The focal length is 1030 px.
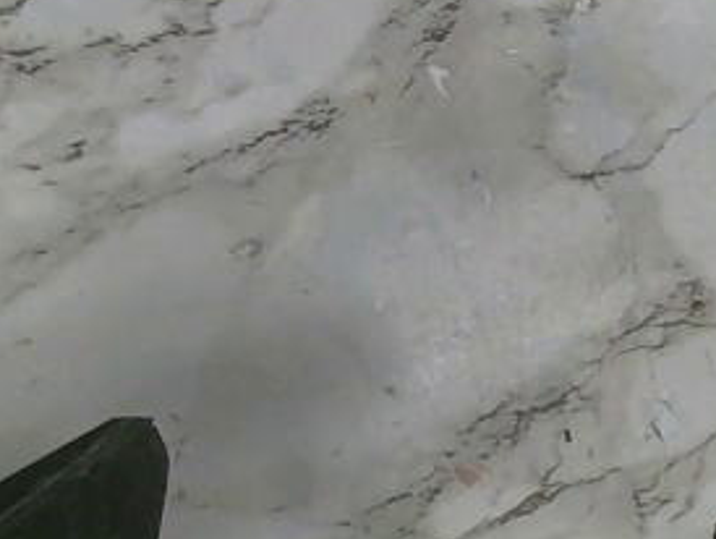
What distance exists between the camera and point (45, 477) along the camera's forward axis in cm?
13.4

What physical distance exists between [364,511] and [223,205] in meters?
0.070

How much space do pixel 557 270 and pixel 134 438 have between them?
10.3 centimetres

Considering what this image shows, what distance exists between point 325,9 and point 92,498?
110mm

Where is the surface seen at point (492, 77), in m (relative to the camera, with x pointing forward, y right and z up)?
(0.216, 0.028, 0.039)

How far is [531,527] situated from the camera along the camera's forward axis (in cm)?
22.7

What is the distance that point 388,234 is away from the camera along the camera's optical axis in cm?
21.3

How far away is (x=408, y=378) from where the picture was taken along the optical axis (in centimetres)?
21.7

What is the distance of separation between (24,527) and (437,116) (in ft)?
0.411

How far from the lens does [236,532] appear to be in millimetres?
210

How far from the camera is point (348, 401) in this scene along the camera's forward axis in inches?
8.42

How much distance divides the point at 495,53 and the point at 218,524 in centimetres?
11.2

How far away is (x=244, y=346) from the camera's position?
20.7 centimetres

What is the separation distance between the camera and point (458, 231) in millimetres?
217

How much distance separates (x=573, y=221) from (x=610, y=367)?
0.114 feet

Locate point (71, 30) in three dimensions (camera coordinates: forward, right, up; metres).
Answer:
(0.195, -0.050, 0.042)

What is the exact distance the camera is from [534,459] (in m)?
0.226

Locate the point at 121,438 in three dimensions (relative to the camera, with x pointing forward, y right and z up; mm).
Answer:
(159, -36, -26)
